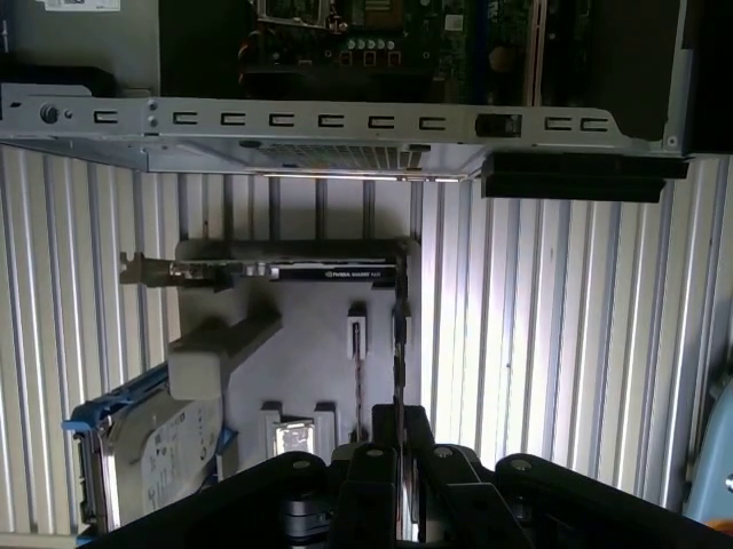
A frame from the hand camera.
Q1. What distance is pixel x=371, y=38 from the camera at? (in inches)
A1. About 13.4 inches from the camera.

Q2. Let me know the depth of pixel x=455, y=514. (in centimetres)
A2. Somewhere near 8.4 centimetres.

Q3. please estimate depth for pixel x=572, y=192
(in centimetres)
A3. Pixel x=572, y=192 sits about 22.8 centimetres away.

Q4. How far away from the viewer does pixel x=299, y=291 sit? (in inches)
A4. I'd say 14.7 inches.

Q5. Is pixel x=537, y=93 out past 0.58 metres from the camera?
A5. no

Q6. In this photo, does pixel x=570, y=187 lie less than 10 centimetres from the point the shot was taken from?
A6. no

